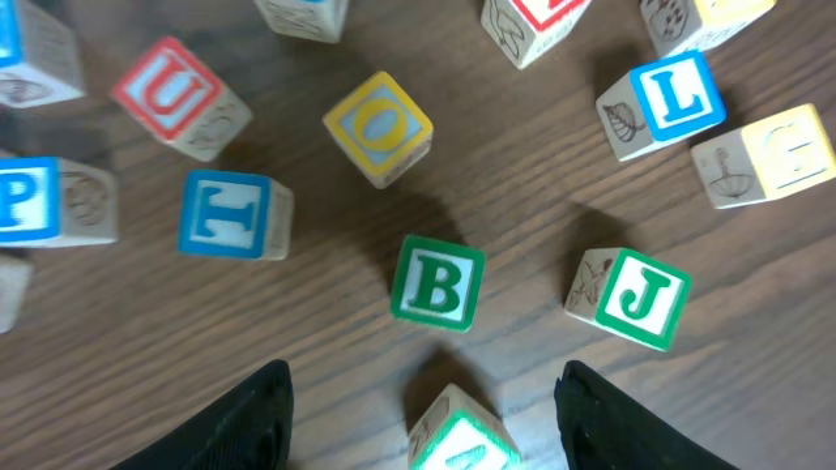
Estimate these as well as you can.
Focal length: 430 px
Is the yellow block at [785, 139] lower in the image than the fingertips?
No
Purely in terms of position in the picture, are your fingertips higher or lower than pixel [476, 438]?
Higher
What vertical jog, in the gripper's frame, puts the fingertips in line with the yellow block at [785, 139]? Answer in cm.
Up 3.5 centimetres
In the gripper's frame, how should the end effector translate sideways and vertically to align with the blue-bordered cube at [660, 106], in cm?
Right 9.2 centimetres, up 4.6 centimetres
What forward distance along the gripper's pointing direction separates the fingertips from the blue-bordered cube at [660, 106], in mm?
Roughly 95 millimetres
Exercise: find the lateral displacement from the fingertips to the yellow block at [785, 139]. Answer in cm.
Right 14.0 centimetres
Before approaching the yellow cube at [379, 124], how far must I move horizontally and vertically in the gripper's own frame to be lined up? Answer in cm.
Left 1.5 centimetres, up 4.0 centimetres
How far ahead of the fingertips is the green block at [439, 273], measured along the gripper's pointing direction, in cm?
Roughly 6.0 centimetres
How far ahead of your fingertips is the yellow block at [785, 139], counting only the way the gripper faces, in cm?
Roughly 9.0 centimetres
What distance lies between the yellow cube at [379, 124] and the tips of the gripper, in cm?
Roughly 9.6 centimetres
